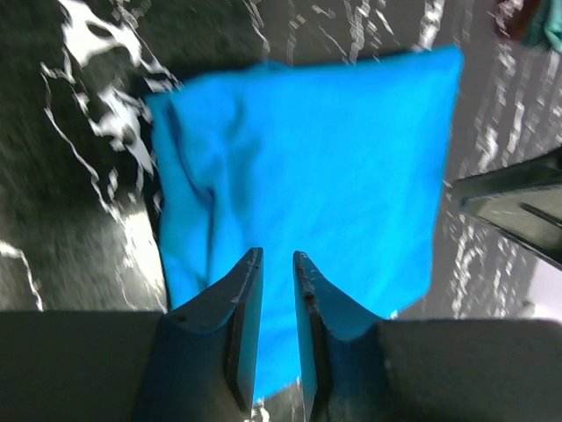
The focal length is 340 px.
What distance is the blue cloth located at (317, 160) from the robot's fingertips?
I'd put it at 0.063 m.
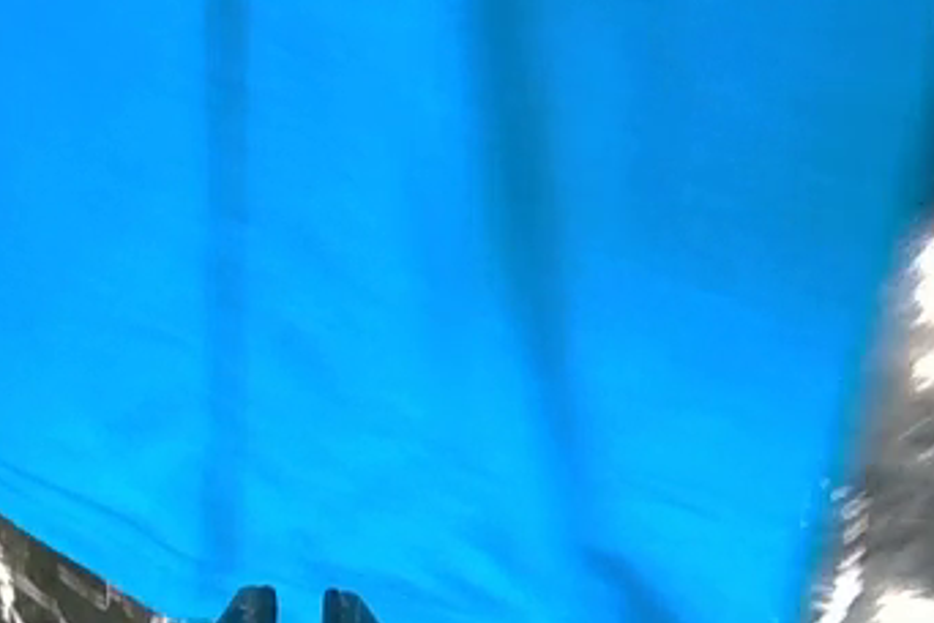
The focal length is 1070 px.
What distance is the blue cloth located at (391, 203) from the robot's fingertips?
I'd put it at 0.081 m.
